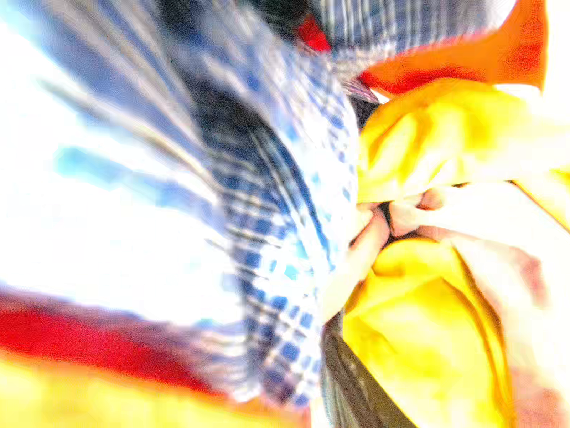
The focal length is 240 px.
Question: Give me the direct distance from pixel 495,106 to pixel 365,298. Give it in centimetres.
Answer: Around 12.4 centimetres.

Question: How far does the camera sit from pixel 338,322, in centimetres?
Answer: Pixel 338,322 sits about 16.6 centimetres away.

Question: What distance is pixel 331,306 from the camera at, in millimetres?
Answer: I'd estimate 160 millimetres.

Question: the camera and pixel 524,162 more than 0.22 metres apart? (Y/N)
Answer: N

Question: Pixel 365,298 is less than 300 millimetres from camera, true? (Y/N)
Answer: Y

